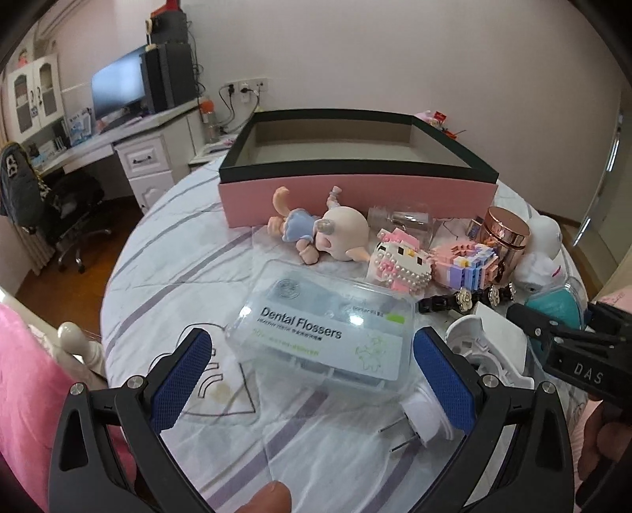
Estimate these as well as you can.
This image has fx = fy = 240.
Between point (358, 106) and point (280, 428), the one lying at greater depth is point (358, 106).
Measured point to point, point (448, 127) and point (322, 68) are 0.857 meters apart.
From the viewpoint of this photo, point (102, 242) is 1.309 meters away.
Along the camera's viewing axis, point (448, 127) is 1.201 meters out.
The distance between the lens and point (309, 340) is 0.105 meters.
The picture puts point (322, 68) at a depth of 1.029 meters.
